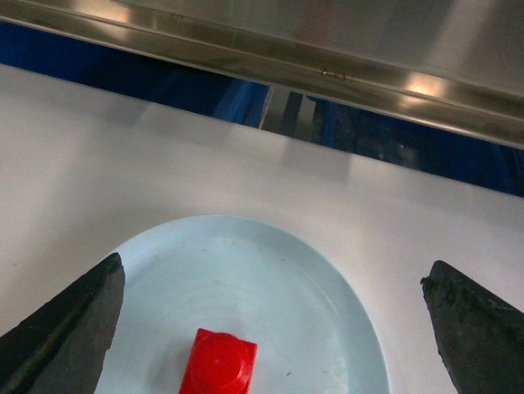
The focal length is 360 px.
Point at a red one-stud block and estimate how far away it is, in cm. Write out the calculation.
Position in the image: (219, 365)
Opposite edges: (189, 360), (252, 375)
Apparent span = √((252 − 189)² + (375 − 360)²) = 65 px
Physical span ≈ 2.8 cm
Depth = focal length × physical span ÷ apparent span = 360 × 2.8 ÷ 65 = 15.5 cm
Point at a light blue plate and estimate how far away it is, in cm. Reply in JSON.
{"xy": [307, 295], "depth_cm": 22.8}
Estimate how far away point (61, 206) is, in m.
0.254
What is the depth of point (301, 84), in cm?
22.7
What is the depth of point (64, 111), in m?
0.303
